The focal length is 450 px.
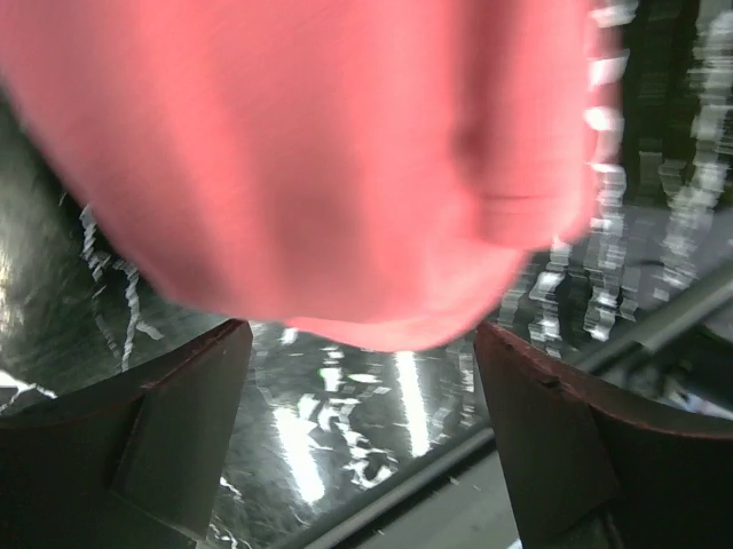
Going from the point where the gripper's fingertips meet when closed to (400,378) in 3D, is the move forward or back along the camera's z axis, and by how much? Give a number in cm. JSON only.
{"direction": "forward", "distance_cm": 10.5}

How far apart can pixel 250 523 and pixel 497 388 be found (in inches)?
6.68

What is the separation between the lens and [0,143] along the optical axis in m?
0.134

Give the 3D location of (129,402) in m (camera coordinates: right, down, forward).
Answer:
(-0.043, 0.022, 0.080)

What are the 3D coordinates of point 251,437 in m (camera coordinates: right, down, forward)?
(-0.056, 0.076, 0.214)

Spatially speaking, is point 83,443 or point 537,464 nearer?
point 83,443

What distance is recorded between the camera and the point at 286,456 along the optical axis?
22.9cm

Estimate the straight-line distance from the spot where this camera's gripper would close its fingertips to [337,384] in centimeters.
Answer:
9.1

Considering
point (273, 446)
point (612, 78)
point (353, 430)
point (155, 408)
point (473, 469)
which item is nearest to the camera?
point (155, 408)

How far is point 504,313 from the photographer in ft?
0.932

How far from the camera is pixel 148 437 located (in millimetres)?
83

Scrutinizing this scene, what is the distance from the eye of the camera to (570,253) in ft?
0.989

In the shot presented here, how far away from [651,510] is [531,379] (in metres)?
0.042

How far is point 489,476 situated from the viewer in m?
0.330

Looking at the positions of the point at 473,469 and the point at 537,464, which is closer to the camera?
the point at 537,464

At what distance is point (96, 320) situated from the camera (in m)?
0.163

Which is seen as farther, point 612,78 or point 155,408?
point 612,78

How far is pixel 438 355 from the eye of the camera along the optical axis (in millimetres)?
264

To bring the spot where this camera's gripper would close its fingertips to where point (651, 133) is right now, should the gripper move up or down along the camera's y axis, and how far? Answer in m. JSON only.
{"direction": "up", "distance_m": 0.121}

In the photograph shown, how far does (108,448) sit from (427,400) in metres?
0.221

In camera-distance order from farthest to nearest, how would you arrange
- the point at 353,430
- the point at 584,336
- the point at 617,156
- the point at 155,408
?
the point at 584,336 → the point at 617,156 → the point at 353,430 → the point at 155,408

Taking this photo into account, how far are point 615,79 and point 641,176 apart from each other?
0.081m

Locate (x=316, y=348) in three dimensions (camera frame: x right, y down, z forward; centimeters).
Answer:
(-2.5, 3.4, 21.8)

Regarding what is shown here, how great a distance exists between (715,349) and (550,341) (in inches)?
8.54

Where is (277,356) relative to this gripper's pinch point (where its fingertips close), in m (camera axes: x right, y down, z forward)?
(-0.040, 0.017, 0.058)

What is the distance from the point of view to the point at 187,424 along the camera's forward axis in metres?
0.101

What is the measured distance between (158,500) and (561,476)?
0.080 metres
